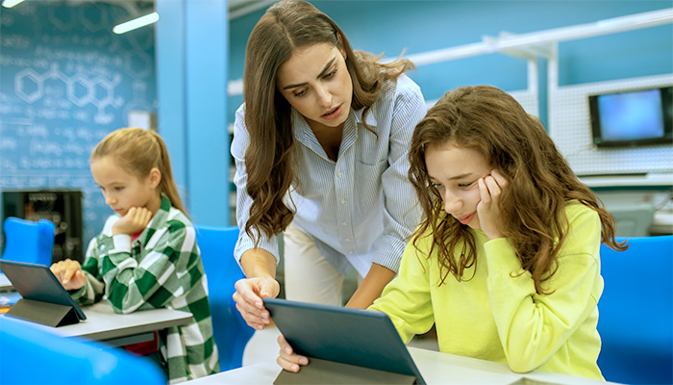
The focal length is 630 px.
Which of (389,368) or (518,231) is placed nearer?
(389,368)

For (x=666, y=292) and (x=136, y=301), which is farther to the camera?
(x=136, y=301)

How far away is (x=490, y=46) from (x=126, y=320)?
10.9ft

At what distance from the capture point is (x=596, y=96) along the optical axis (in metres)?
4.44

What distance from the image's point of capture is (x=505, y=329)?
3.22ft

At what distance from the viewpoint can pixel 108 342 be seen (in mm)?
1409

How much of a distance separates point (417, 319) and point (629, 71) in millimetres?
3922

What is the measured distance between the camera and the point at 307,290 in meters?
1.85

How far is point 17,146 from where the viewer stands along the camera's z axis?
18.0ft

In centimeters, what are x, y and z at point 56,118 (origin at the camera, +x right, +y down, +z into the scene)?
(-257, -67, 578)

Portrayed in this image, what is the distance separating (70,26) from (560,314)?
6.07 m

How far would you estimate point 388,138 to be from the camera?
4.93 feet

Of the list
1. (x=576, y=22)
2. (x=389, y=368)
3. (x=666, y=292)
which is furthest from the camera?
(x=576, y=22)

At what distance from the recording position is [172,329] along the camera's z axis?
1660mm

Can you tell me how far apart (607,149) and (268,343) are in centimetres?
276

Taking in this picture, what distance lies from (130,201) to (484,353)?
1.19 metres

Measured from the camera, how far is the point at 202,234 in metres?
1.91

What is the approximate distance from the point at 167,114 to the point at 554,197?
10.2 feet

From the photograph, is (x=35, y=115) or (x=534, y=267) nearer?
(x=534, y=267)

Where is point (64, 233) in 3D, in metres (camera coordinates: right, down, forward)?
(-2.30, 0.35, 5.32)

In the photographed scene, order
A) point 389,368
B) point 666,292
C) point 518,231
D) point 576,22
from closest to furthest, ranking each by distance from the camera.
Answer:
point 389,368 < point 518,231 < point 666,292 < point 576,22

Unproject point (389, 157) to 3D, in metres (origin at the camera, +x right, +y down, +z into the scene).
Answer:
(0.13, -0.09, 1.53)

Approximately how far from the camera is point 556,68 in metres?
4.68
